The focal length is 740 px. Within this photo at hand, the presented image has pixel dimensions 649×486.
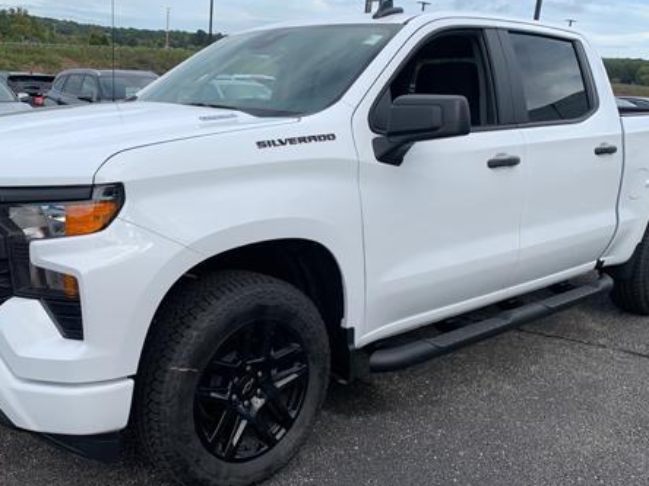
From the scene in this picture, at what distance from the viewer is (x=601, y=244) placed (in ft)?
15.2

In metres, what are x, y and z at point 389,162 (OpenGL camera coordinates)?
(0.27, 0.34, -3.14)

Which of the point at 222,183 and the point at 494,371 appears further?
the point at 494,371

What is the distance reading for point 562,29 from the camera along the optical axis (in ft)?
14.9

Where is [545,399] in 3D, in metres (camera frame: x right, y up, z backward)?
(1.20, -0.85, -4.04)

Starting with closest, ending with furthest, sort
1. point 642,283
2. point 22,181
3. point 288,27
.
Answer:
point 22,181, point 288,27, point 642,283

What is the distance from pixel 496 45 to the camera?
3.90 m

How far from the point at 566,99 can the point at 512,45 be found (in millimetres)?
569

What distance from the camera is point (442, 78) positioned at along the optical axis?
12.7 feet

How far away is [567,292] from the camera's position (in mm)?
4550

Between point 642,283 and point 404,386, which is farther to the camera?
point 642,283

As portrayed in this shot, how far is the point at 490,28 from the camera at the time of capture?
3908 mm

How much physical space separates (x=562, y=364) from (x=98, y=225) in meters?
3.23

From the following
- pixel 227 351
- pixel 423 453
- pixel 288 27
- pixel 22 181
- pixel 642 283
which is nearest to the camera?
pixel 22 181

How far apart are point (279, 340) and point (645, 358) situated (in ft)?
9.38

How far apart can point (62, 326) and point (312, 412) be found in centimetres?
120

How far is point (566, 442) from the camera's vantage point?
3549mm

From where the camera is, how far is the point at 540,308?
4.17 m

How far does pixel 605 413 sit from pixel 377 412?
120 cm

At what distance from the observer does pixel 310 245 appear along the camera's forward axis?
9.90 ft

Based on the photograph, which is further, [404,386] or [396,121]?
[404,386]

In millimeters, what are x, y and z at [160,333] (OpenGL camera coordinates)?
(-585, -322, -2596)

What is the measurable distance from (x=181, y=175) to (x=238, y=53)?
1.68 m
